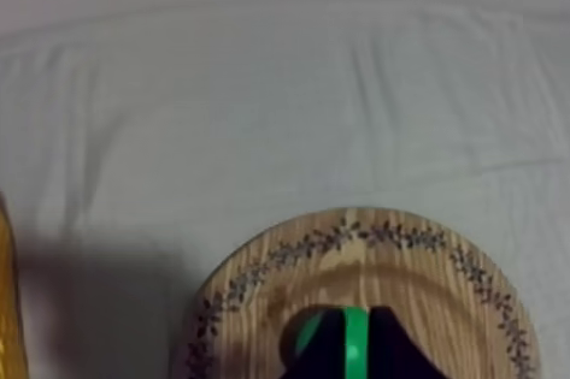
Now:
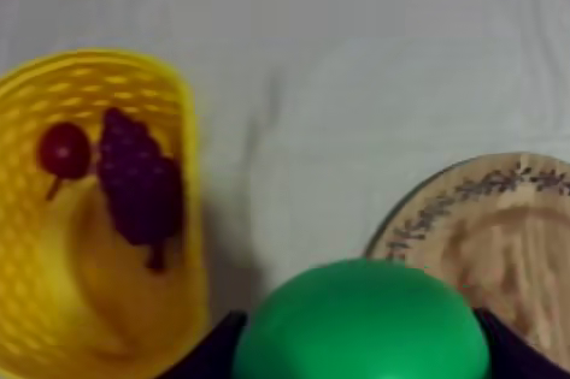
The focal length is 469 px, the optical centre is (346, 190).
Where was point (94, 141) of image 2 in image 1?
out of view
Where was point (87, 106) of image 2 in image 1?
out of view
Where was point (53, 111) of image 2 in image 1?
out of view
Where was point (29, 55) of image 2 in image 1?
out of view
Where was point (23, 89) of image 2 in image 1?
out of view
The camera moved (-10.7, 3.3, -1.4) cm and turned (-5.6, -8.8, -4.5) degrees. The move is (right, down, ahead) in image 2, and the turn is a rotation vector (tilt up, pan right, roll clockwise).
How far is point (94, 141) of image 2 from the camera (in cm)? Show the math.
Match in image 1: out of view, so can't triangulate
Depth by eye ≈ 36.4 cm
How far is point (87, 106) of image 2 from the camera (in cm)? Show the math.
Match in image 1: out of view, so can't triangulate
Depth by eye ≈ 34.3 cm
